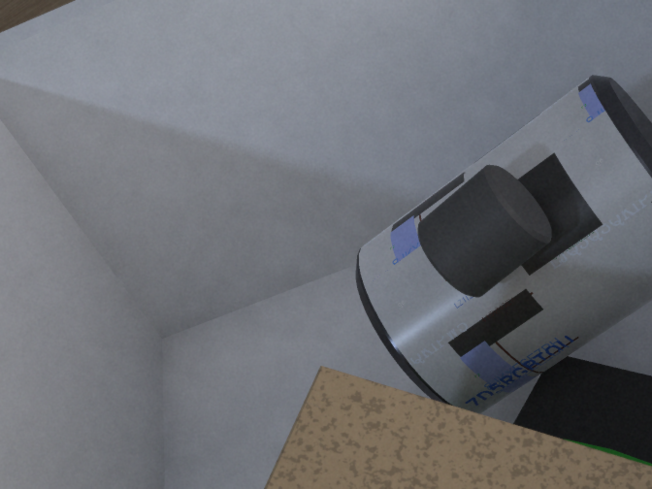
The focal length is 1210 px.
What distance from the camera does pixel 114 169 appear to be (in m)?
0.506

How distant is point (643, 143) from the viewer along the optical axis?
37.3cm

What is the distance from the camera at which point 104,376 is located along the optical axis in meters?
0.487

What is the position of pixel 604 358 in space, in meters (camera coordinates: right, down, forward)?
(0.108, 0.044, 0.463)

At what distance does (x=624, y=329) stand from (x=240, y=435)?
165 mm

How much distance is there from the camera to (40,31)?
461 mm

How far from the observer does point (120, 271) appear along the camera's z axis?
54.2 cm

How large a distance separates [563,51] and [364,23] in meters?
0.085

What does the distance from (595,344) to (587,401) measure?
0.189 feet

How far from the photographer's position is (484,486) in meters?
0.284

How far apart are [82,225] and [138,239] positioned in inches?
0.97

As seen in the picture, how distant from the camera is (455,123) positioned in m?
0.510

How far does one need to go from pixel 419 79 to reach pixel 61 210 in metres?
0.160

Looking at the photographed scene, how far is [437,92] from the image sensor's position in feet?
1.637

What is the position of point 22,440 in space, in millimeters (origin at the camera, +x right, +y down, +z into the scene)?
(-100, 65, 401)

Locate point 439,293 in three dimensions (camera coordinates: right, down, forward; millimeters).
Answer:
(37, 16, 397)

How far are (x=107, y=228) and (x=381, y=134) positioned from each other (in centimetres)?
12.6

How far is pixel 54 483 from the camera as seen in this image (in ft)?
1.350
